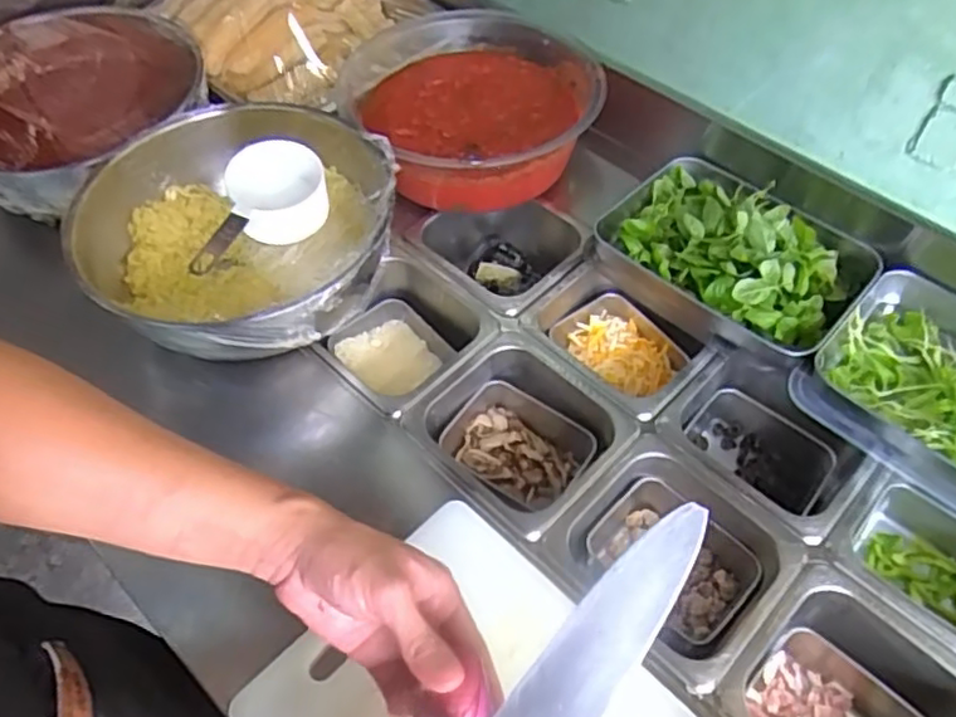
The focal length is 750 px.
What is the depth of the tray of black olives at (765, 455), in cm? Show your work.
Opposite edges: (693, 380), (853, 498)
Physical size: about 19.6 cm
Size in pixels = sqrt((853 - 693)^2 + (498 - 380)^2) = 199 px
Depth = focal length * physical size / size in pixels = 750 * 19.6 / 199 = 73.9 cm
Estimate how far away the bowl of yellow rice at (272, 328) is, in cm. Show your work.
Opposite edges: (61, 230), (389, 230)
Physical size: about 32.7 cm
Size in pixels = 389 - 61 = 328 px
Depth = focal length * physical size / size in pixels = 750 * 32.7 / 328 = 74.8 cm
